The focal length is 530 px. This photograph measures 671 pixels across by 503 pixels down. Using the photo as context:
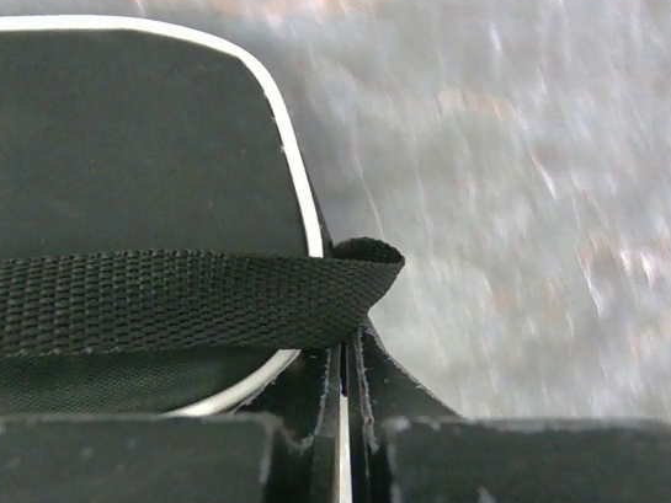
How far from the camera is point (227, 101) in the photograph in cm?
13.8

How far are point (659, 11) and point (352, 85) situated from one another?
12.0cm

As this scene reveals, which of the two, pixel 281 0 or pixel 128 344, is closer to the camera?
pixel 128 344

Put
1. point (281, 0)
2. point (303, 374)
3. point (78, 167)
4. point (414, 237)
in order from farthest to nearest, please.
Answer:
point (414, 237), point (281, 0), point (78, 167), point (303, 374)

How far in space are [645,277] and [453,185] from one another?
0.315 ft

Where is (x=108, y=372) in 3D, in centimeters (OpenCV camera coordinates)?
(-4.4, 2.4, 10.5)

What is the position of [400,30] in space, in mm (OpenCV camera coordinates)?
(20, -68, 163)

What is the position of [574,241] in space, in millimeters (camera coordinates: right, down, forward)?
(89, -4, 196)

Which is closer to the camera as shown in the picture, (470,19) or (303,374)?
(303,374)

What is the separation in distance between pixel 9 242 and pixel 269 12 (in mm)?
91

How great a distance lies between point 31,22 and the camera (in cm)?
13.4

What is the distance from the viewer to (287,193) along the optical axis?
0.436ft

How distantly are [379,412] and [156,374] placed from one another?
51 millimetres

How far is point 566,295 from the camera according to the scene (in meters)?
0.199

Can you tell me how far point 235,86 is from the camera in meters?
0.140

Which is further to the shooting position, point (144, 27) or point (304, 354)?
point (144, 27)

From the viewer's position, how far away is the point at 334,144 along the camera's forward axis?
0.538ft

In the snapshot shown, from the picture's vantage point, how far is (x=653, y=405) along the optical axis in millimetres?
222

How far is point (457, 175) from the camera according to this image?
177 mm

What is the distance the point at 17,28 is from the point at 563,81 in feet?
0.540

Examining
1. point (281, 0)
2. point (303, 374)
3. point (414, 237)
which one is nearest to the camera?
point (303, 374)

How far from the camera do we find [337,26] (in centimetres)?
15.8

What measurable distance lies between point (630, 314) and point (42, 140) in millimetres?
212
